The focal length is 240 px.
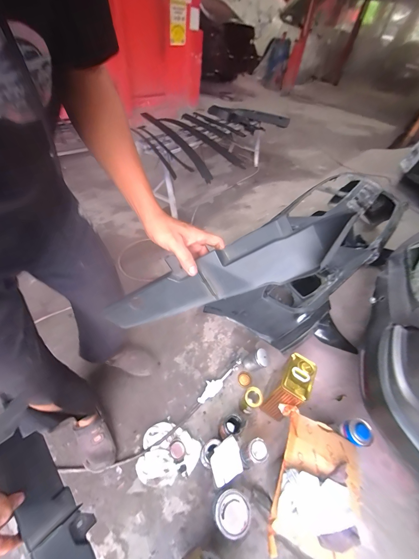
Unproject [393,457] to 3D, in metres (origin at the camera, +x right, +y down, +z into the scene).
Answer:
(0.723, 0.700, 0.941)

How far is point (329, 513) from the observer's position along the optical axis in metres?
0.65

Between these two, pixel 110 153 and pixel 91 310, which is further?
pixel 91 310

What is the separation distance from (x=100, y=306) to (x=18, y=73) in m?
0.55

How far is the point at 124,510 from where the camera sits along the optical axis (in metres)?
0.78

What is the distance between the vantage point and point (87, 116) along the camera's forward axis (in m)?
0.38

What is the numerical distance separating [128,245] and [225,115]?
164.7 centimetres

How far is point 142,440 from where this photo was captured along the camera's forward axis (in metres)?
0.89

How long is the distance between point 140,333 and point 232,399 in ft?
1.72

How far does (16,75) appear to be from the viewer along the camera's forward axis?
0.20 m

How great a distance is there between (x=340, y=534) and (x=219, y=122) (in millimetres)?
2744

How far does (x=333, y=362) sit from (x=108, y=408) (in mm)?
1047

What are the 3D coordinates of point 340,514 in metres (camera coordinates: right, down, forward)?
(0.357, 0.638, 0.650)

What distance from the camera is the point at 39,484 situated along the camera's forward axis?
448 mm

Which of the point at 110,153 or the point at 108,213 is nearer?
the point at 110,153

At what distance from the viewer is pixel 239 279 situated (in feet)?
1.38

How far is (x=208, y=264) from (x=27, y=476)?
0.51 m

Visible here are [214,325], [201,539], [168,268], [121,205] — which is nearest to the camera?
[201,539]

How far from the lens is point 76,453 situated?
84.0 centimetres

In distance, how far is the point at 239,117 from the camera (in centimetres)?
238.1

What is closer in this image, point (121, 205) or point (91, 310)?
point (91, 310)

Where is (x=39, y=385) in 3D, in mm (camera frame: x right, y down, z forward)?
(-387, 242, 544)

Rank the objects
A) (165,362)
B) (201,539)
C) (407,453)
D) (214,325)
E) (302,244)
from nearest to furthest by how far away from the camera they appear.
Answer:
(302,244) < (407,453) < (201,539) < (165,362) < (214,325)
